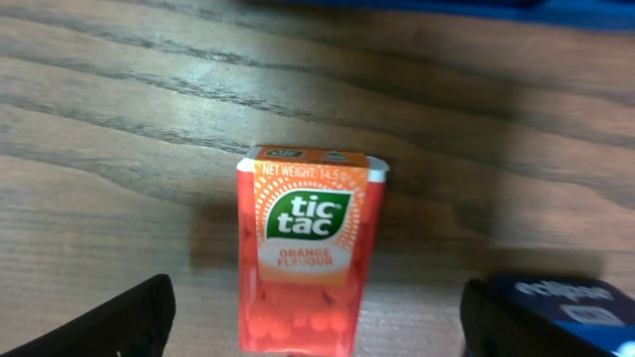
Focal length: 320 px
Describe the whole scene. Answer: A small orange-flavoured Tic Tac box lies on a brown wood-grain surface. Part of a blue object shows along the top edge, and a dark blue pack marked "eclipse" is partly visible at the lower right. Two blurry black gripper fingers reach in from the bottom of the view.
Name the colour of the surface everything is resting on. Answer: Brown with darker grain
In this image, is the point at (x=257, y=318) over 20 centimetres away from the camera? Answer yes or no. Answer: no
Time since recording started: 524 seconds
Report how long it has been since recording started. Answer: It has been 524 seconds since recording started.
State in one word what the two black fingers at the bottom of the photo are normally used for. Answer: Gripping
